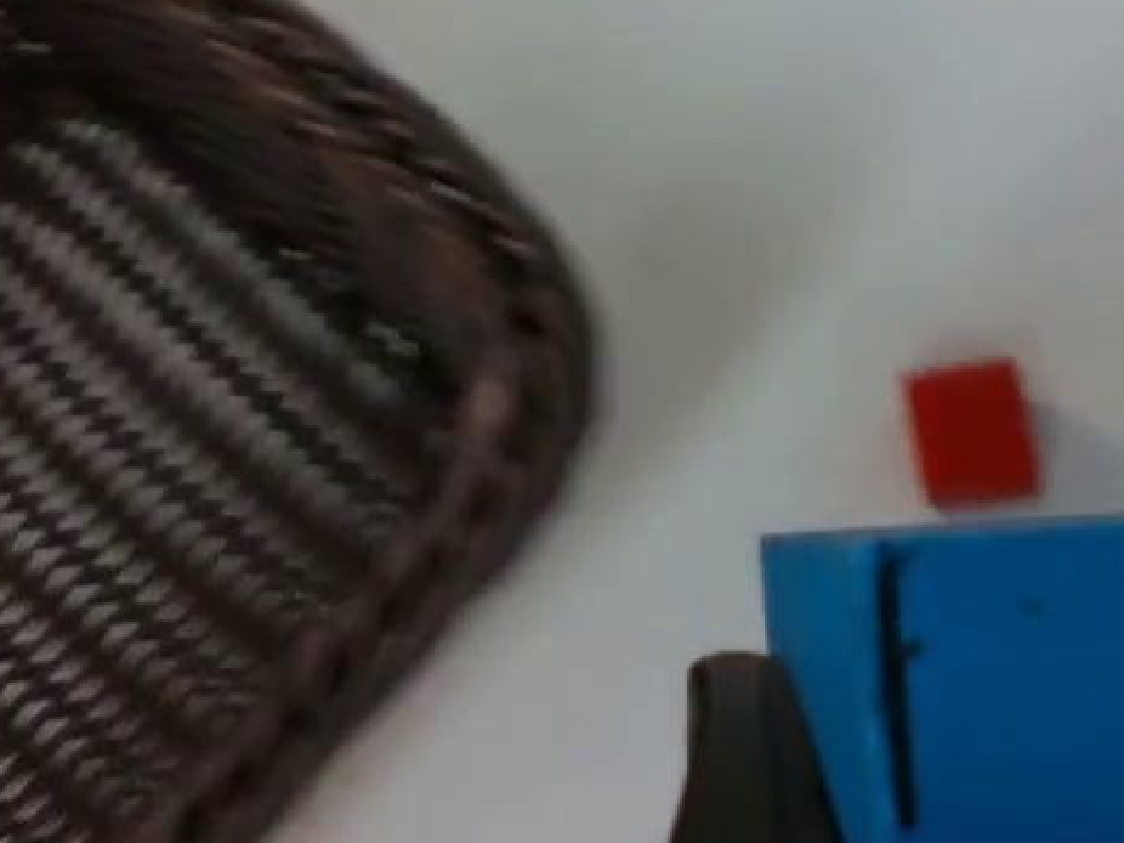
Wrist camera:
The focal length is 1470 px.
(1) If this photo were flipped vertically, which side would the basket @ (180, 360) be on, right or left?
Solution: left
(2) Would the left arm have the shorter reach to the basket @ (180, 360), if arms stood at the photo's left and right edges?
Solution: yes
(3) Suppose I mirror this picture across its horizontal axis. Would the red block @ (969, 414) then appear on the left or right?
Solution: right
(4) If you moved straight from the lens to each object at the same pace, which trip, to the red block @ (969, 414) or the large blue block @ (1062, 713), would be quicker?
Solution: the large blue block
